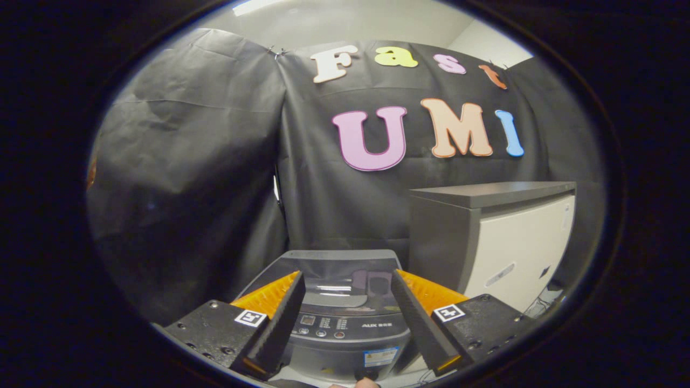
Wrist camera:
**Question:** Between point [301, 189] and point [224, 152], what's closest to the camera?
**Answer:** Point [224, 152].

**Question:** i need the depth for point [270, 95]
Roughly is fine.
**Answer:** About 46cm.

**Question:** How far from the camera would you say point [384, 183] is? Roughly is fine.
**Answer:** About 49cm.

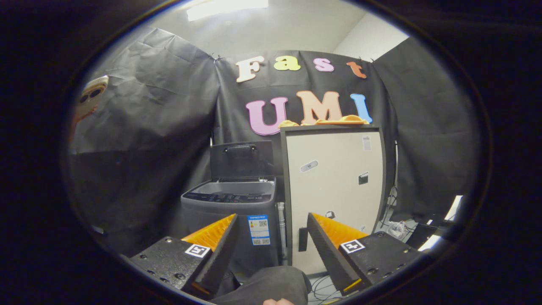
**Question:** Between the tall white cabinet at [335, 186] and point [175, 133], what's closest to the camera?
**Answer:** The tall white cabinet at [335, 186].

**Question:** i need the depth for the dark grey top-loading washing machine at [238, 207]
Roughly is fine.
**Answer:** About 39cm.

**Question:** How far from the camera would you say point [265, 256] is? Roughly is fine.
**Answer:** About 39cm.

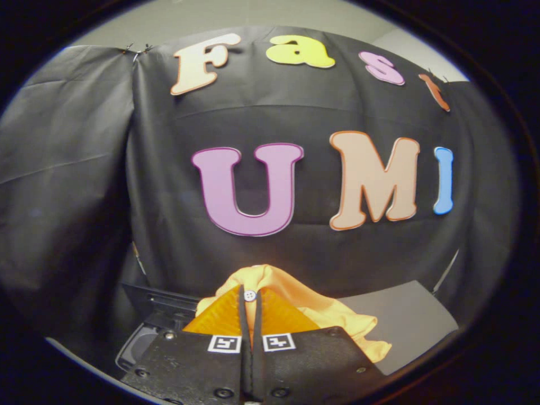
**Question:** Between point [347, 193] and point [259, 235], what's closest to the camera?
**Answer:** Point [347, 193].

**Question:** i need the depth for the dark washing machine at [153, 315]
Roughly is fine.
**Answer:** About 34cm.

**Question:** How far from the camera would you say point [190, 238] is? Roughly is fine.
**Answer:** About 54cm.

